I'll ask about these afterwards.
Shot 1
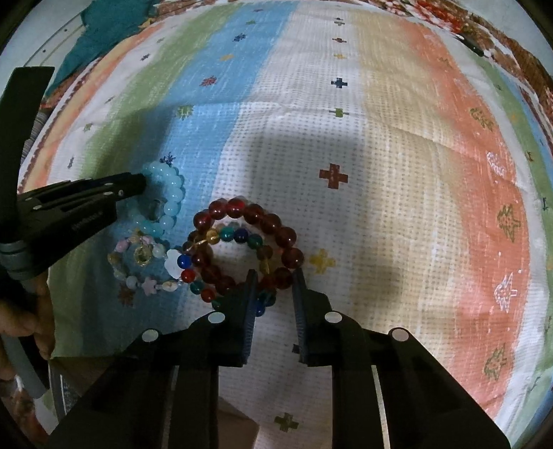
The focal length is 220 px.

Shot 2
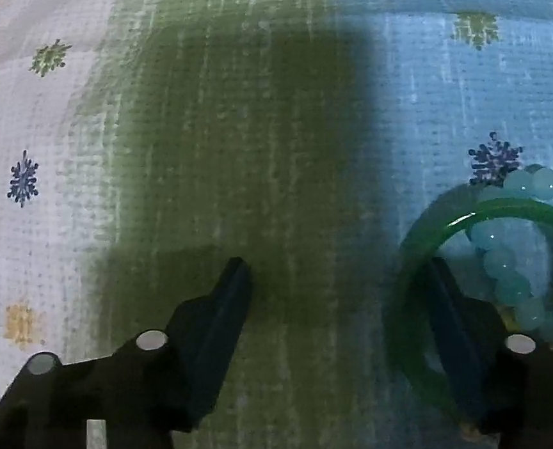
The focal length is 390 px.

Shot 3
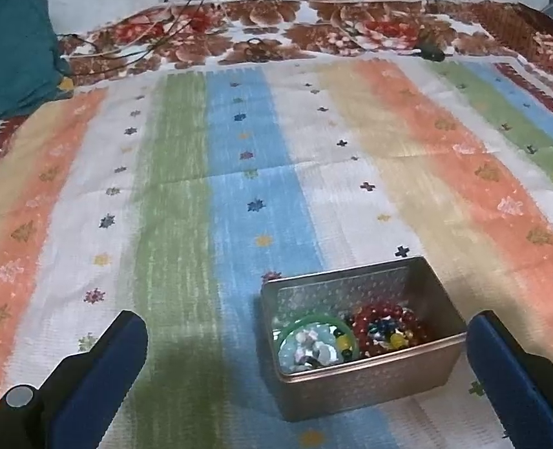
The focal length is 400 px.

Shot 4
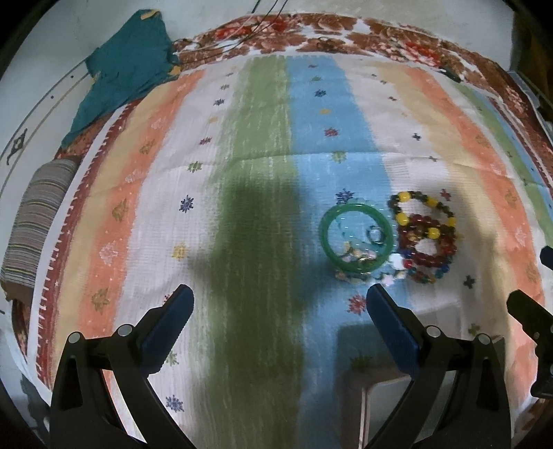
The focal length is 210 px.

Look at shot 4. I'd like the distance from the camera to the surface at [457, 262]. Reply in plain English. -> Looks like 17.7 cm.
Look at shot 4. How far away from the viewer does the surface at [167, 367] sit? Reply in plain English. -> Roughly 15.8 cm from the viewpoint.
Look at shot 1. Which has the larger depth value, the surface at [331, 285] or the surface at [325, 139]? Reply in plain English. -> The surface at [325, 139] is more distant.
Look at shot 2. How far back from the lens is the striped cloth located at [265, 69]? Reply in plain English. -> I'd say 13.9 cm.
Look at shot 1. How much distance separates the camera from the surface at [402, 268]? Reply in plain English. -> 12.2 cm, roughly.
